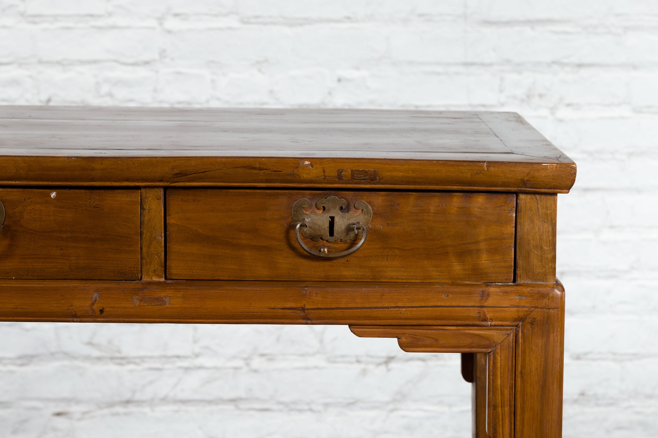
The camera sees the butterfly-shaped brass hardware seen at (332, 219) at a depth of 46.6 in.
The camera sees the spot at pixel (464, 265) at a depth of 46.6 in.
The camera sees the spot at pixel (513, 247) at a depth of 46.5 in.
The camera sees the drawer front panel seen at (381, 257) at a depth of 46.9 in.
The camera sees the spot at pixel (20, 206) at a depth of 46.5 in.
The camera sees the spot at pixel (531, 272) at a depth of 46.5 in.
